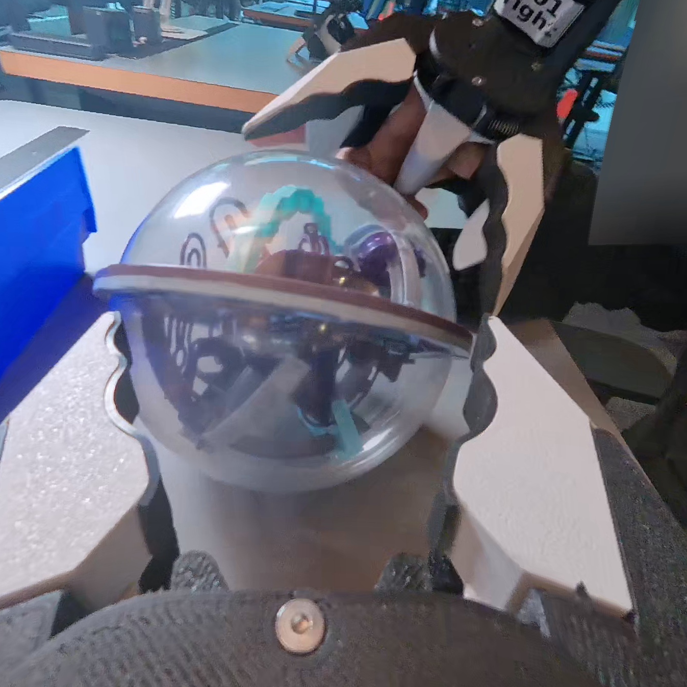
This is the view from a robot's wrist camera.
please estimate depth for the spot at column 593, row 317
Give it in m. 1.530m
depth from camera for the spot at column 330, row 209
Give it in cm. 14.2cm
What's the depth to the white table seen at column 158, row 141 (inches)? 23.3in
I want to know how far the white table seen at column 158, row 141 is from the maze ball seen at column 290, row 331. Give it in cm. 62.0cm
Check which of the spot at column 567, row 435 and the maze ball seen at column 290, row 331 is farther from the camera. the maze ball seen at column 290, row 331
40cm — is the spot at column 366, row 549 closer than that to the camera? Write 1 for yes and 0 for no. 1
